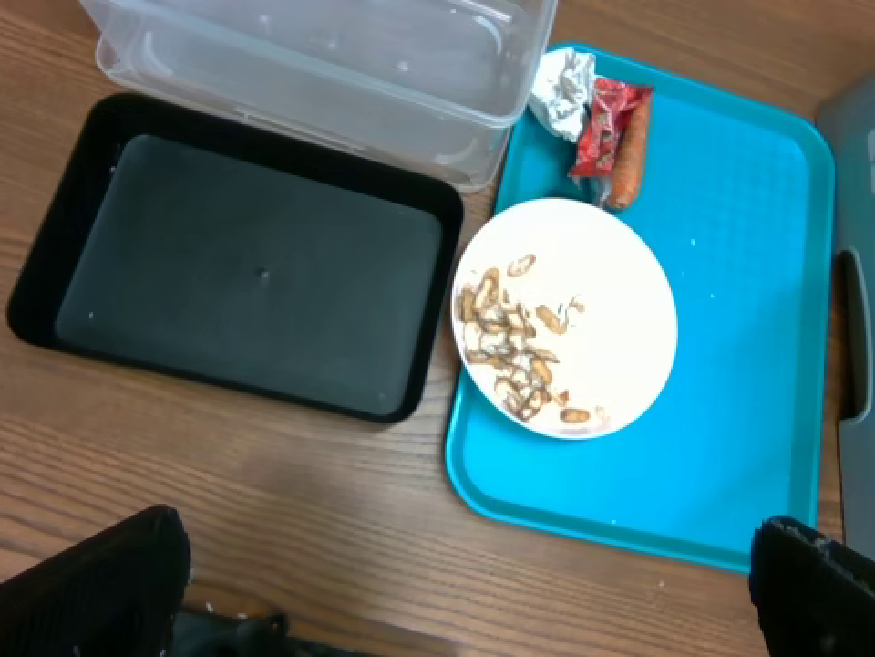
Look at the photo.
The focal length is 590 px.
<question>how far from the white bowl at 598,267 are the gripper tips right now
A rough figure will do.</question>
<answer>~40 cm</answer>
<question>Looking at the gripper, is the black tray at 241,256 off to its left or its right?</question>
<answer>left</answer>
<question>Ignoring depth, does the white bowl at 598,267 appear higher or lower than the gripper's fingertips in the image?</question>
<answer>higher</answer>
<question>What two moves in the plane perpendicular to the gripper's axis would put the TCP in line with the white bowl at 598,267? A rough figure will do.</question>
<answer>right: 10 cm, then down: 9 cm</answer>
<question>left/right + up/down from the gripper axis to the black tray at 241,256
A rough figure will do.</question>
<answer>left: 17 cm, then down: 7 cm</answer>
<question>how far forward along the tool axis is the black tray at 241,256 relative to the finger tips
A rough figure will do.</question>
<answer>~35 cm</answer>
